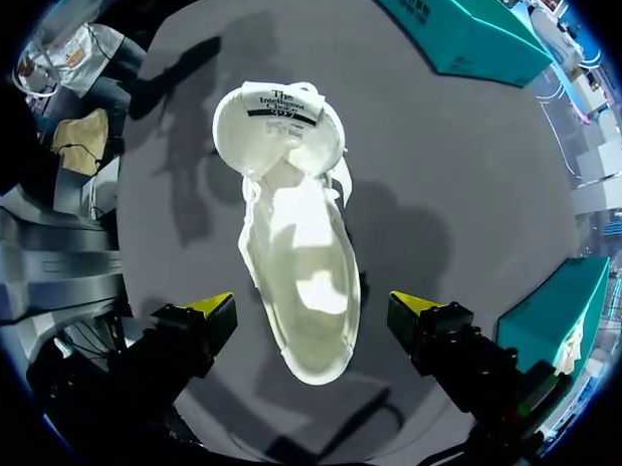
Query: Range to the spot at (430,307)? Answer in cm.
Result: 7.7 cm
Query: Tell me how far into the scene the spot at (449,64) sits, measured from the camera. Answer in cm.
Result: 20.2 cm
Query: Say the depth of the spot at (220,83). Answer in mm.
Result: 264 mm
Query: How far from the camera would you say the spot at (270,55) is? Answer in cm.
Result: 25.8 cm
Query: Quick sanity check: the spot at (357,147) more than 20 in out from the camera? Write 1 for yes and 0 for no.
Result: 0
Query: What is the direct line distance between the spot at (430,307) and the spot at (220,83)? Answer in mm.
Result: 389 mm
